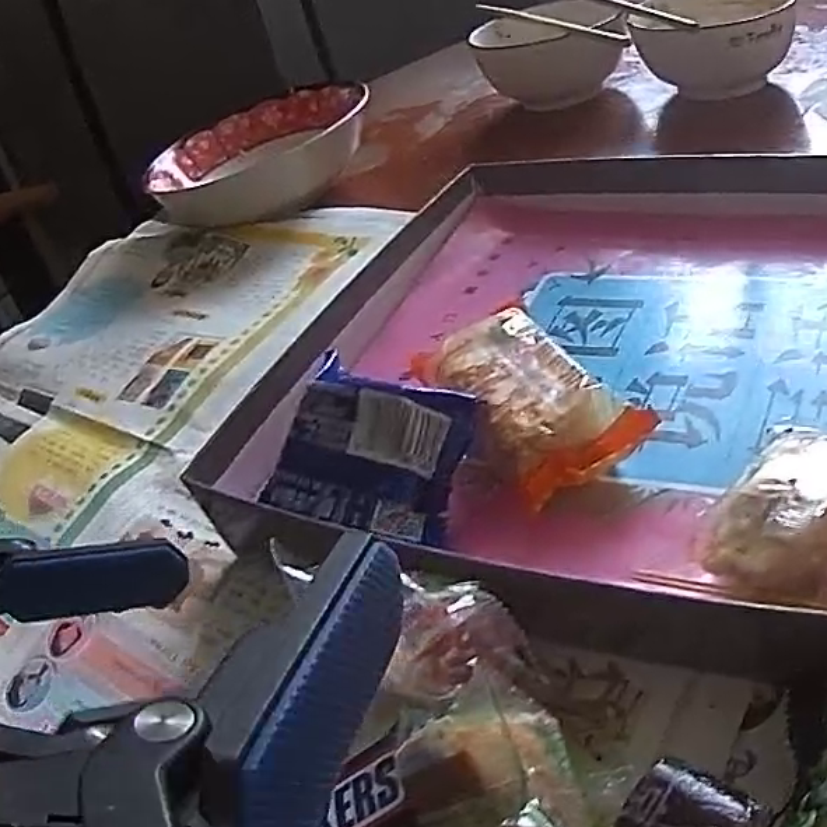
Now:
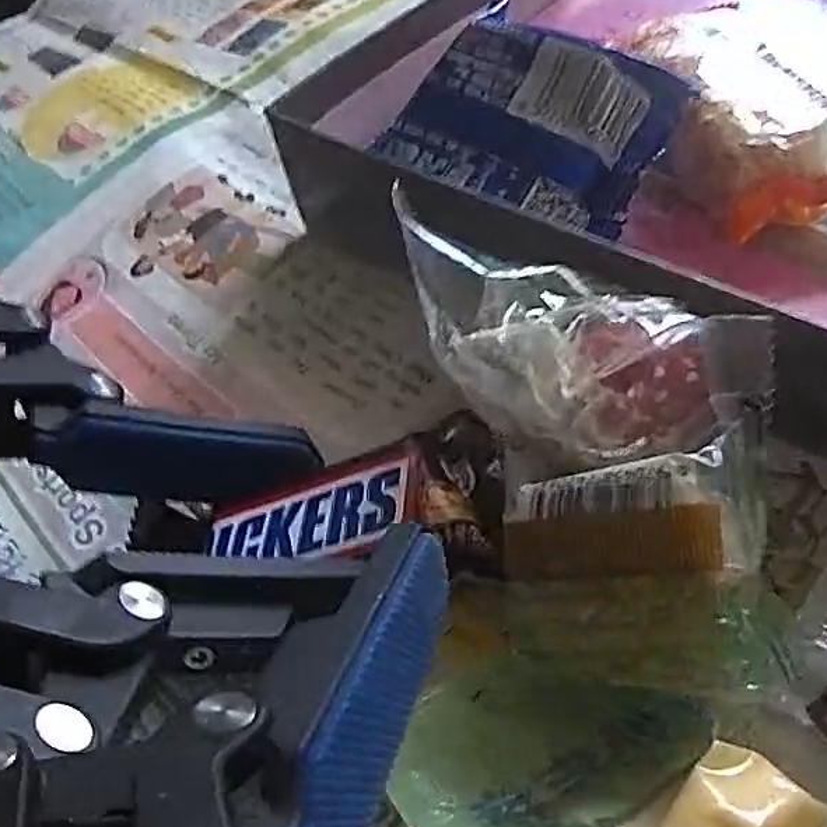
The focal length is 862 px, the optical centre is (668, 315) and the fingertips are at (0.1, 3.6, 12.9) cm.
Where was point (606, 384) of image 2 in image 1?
[425, 655]
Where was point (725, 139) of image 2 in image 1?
[508, 435]
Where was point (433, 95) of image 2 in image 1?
[294, 449]
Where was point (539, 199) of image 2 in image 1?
[383, 516]
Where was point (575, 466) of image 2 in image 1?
[419, 709]
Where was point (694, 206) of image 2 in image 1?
[506, 484]
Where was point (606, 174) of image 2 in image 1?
[428, 483]
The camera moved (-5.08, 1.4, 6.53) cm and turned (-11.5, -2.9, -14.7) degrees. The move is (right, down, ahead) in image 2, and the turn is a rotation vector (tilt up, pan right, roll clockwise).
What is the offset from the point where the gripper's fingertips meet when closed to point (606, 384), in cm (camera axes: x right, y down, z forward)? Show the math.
In image 1: (425, 655)
Lens distortion: too large to triangulate
Depth ≈ 13.3 cm
Right of the camera = (x - centre x) × depth / focal length = (606 - 668) × 13.3 / 862 = -1.0 cm
Down from the camera = (y - centre y) × depth / focal length = (384 - 315) × 13.3 / 862 = 1.1 cm
Offset = (right, down, depth) - fingertips = (-1.0, 1.1, 13.3) - (0.1, 3.6, 12.9) = (-1.1, -2.5, 0.4) cm
If I closed now, would that point be between the fingertips? no
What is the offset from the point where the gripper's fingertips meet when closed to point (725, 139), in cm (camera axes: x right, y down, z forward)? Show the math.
In image 1: (508, 435)
Lens distortion: small
Without the rotation = (508, 435) rotated by (11.5, 2.9, 14.7) degrees = (550, 224)
Disparity in x = 550 - 725 = -175 px
Pixels from centre = 550 - 668 = -118 px
Depth = (focal length × move right - pixels from centre × move ahead) / disparity = (862 × (-5.08) - (-118) × 6.53) / (-175) = (-4378.96 - (-770.54)) / (-175) = -3608.42 / (-175) = 20.6 cm
Right of the camera = (x - centre x) × depth / focal length = (725 - 668) × 20.6 / 862 = 1.4 cm
Down from the camera = (y - centre y) × depth / focal length = (139 - 315) × 20.6 / 862 = -4.2 cm
Offset = (right, down, depth) - fingertips = (1.4, -4.2, 20.6) - (0.1, 3.6, 12.9) = (1.3, -7.8, 7.7) cm
If I closed now, would that point be between the fingertips? no
